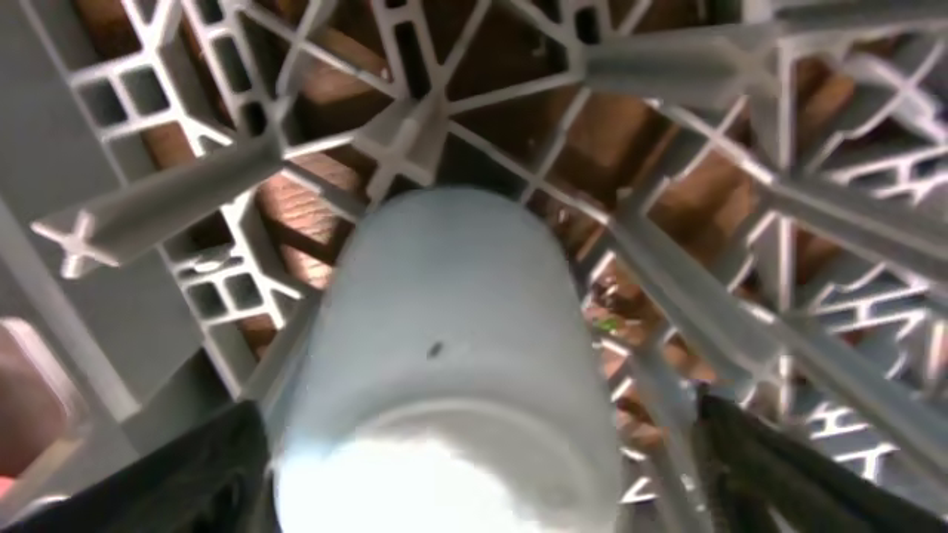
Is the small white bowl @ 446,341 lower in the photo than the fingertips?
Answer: no
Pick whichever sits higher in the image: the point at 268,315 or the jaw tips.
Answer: the point at 268,315
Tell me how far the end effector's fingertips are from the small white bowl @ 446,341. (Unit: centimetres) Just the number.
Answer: 2.8
